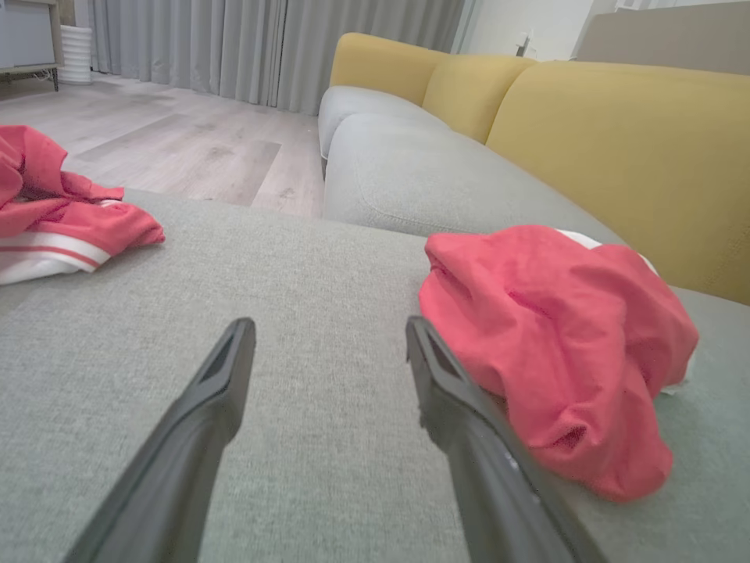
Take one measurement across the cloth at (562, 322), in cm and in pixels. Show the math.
Physical size ≈ 14.8 cm
Edge pixels: (493, 234), (672, 461)
Apparent size = sqrt((672 - 493)^2 + (461 - 234)^2) = 289 px
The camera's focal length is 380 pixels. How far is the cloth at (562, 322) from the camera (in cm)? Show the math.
Depth = focal length * physical size / apparent size = 380 * 14.8 / 289 = 19.5 cm
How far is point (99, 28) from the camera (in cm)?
307.1
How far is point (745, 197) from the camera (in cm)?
58.6
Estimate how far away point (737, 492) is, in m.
0.20
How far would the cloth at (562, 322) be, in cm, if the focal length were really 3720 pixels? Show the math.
Depth = focal length * physical size / apparent size = 3720 * 14.8 / 289 = 190.5 cm
